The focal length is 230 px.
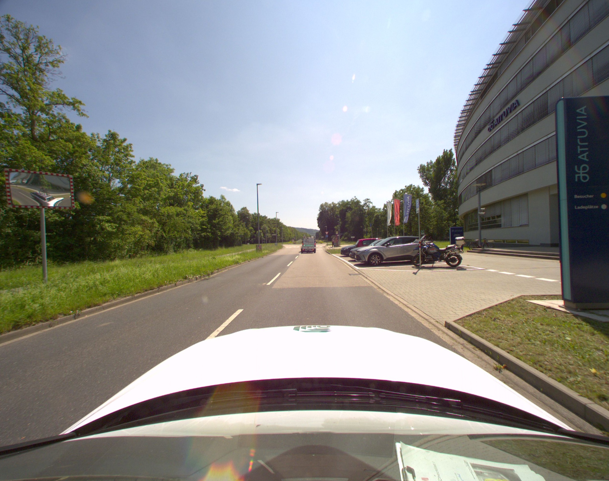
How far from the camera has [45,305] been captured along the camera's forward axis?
4.89 meters

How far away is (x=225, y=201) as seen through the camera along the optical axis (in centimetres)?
4377

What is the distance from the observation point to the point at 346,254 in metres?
19.6

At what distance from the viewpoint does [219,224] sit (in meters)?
39.1

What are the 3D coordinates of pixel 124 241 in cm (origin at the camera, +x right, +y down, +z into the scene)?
(-1844, 21, 2276)

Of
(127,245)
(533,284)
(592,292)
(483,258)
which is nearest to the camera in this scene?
(592,292)

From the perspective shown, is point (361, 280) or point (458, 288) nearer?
point (458, 288)

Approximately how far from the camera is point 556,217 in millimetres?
4296

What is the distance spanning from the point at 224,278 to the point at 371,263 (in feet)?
24.9

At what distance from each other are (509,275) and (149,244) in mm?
28783

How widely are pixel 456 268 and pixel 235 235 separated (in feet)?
146

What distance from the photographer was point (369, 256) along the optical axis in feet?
41.3

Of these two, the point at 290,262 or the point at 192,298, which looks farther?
the point at 290,262

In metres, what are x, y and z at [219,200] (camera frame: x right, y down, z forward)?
(-18.62, -7.96, 47.34)

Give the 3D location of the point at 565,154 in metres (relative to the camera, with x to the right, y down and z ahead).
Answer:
(4.70, -1.54, 4.18)

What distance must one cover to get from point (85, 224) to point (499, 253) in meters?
31.2

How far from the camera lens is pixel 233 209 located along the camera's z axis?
51.4 metres

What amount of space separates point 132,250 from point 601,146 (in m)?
28.4

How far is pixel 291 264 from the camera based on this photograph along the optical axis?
49.1 feet

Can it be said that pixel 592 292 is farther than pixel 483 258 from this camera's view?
No

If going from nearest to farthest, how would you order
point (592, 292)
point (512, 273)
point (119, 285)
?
1. point (592, 292)
2. point (119, 285)
3. point (512, 273)

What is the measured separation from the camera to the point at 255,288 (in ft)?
24.7

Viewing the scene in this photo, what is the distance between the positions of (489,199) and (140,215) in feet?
117
